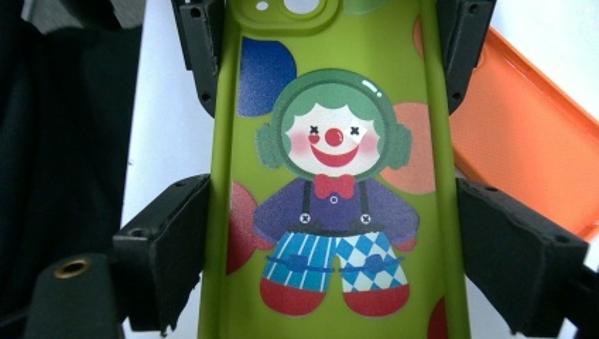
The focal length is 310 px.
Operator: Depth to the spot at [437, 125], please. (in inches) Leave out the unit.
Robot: 3.4
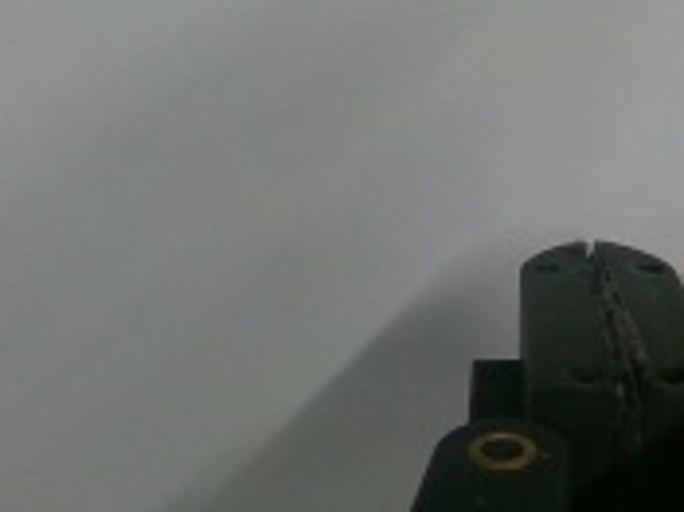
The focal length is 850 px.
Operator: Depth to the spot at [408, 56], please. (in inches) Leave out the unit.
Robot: 5.4
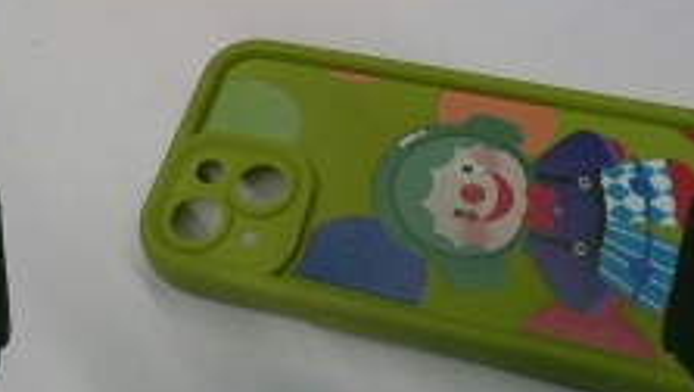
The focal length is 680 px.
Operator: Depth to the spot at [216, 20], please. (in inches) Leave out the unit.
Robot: 8.4
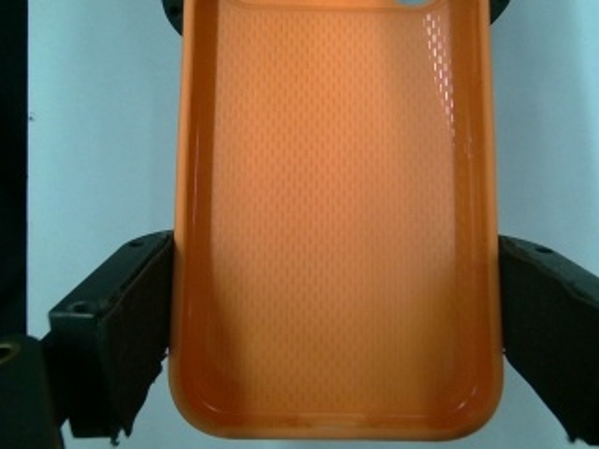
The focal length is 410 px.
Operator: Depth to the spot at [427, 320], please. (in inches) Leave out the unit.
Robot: 3.5
